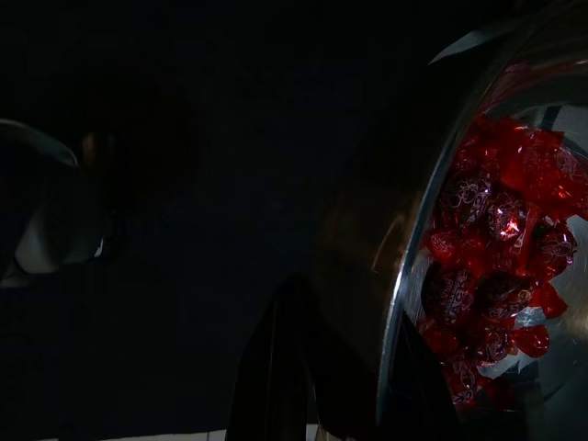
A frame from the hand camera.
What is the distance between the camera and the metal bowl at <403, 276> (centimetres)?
About 6.2 centimetres
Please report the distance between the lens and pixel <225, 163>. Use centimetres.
About 44.8 centimetres
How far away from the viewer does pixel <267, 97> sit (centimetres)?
About 44.0 centimetres
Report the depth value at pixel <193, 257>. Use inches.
About 17.9 inches
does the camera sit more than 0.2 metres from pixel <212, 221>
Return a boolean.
True
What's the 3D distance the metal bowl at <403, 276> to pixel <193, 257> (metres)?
About 0.419 metres
